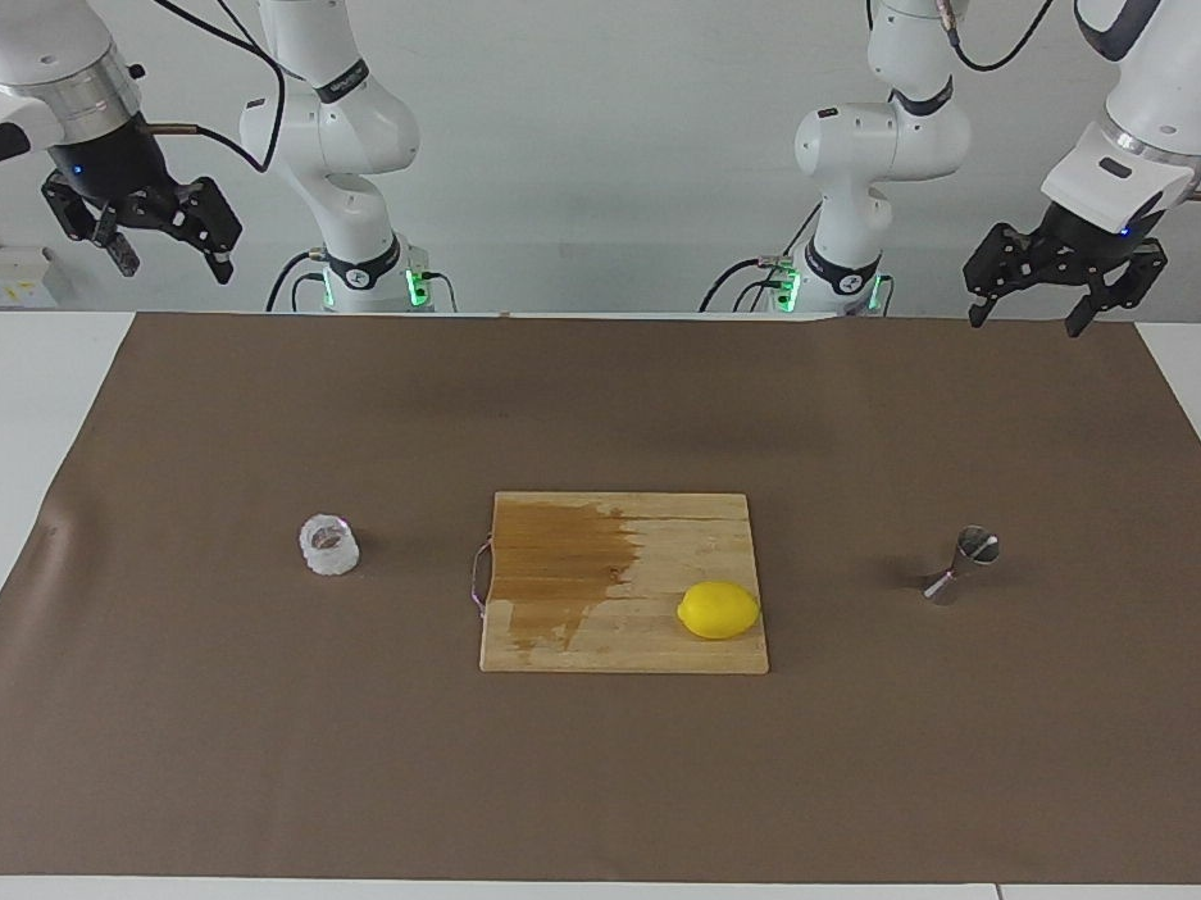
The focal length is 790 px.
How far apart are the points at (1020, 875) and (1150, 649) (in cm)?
33.5
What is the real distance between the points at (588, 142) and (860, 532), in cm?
109.2
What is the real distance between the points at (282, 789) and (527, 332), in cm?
71.4
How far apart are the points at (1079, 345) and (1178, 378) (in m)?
0.145
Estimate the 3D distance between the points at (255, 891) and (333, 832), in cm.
8.6
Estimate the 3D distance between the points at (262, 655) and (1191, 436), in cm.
128.0
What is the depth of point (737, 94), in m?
1.615
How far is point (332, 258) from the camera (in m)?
1.280
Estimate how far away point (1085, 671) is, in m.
0.914
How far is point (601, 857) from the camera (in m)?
0.789
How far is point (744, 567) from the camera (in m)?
0.968
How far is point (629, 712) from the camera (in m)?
0.878
